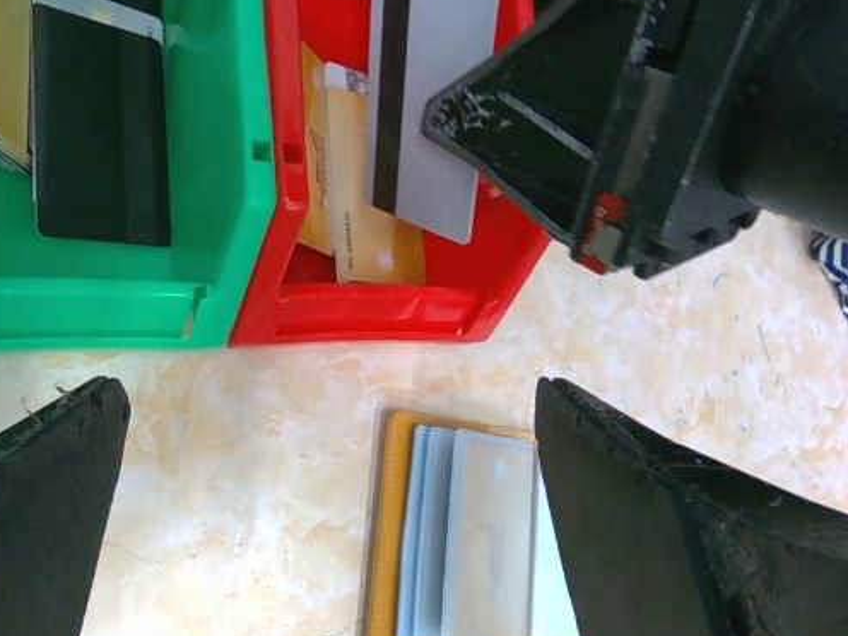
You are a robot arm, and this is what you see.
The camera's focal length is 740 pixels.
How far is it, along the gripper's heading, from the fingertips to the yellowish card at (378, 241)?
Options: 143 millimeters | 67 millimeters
143 millimeters
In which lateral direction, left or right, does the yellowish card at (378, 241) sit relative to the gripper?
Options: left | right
right
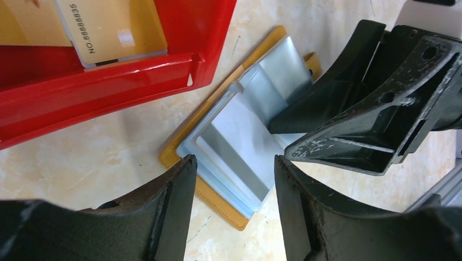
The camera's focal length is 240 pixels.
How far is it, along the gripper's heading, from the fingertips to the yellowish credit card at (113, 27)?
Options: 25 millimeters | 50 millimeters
50 millimeters
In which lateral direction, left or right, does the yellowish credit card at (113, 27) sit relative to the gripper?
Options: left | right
left
